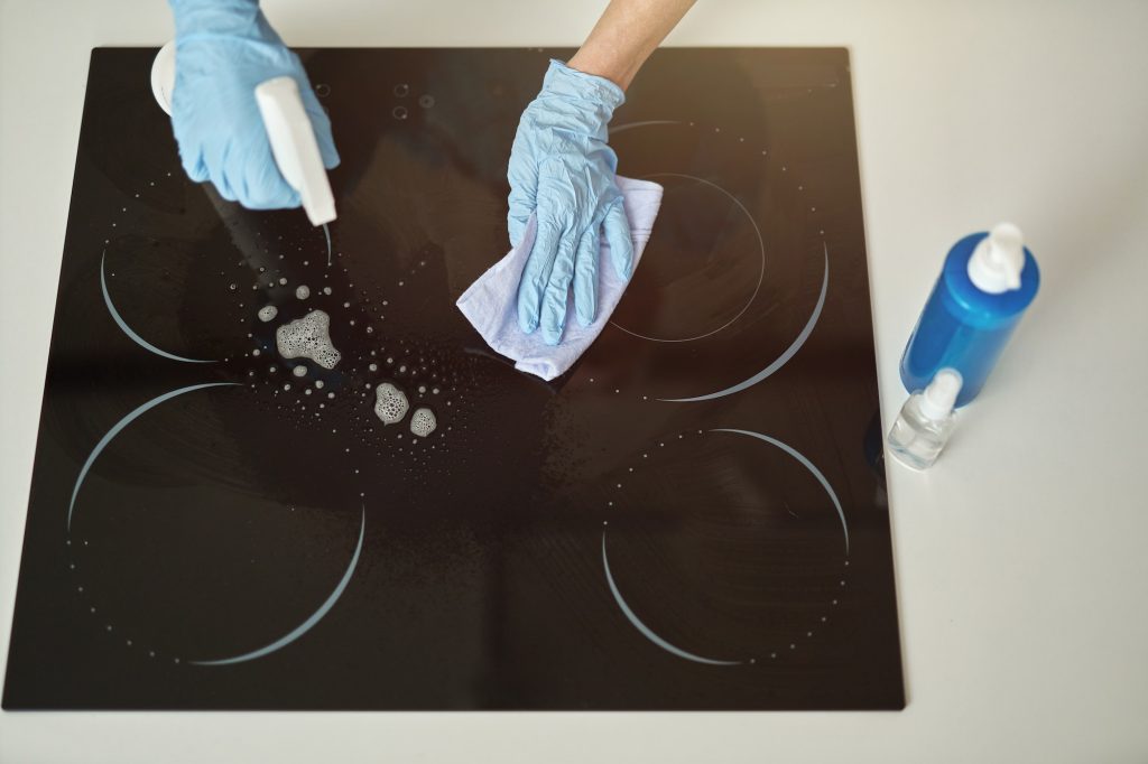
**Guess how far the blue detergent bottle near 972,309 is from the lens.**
89.2 cm.

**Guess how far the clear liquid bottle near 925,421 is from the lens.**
94.6 cm.

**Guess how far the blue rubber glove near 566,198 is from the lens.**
101.2 cm.

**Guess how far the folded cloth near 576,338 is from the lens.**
101.0 cm.

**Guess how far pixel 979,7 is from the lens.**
112.7 cm.

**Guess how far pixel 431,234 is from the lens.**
105.1 cm.

